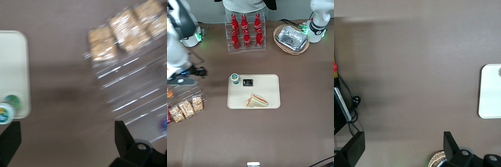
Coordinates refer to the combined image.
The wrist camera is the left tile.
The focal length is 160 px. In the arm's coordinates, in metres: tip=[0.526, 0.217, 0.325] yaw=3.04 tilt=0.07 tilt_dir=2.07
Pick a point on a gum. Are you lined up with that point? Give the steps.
Gum: pixel (3, 113)
Spot straight below the gripper: (72, 64)
Gap right in the picture ≈ -0.182 m
Gap up in the picture ≈ -0.109 m
Picture right, in the arm's axes = (cos(yaw), sin(yaw)) = (cos(3.04), sin(3.04)) = (-0.995, 0.101)
Picture up, in the arm's axes = (-sin(yaw), cos(yaw)) = (-0.101, -0.995)
Move = gap right · picture right + gap up · picture up = -0.182 · (-0.995, 0.101) + (-0.109) · (-0.101, -0.995) = (0.192, 0.090) m
Goal = tip + move = (0.526, 0.217) + (0.192, 0.090) = (0.718, 0.307) m
Distance to move = √(0.192² + 0.090²) = 0.212 m
Lined up (within 0.02 m)? 0.212 ≥ 0.02, so no
